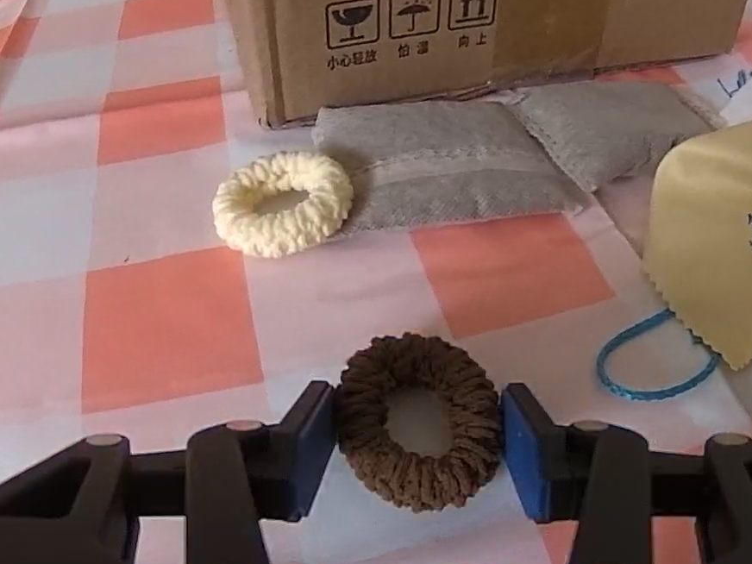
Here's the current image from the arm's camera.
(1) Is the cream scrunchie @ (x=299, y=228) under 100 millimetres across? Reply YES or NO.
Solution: YES
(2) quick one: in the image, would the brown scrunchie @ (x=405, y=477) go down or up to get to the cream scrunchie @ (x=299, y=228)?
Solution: up
